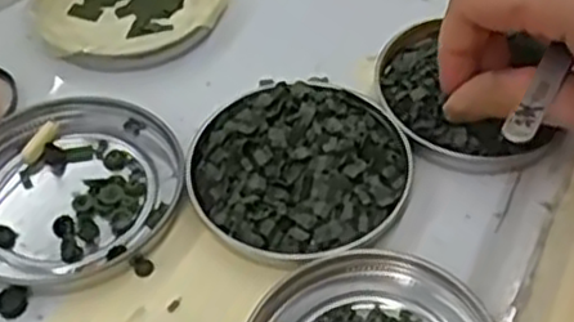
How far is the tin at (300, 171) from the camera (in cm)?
31.2
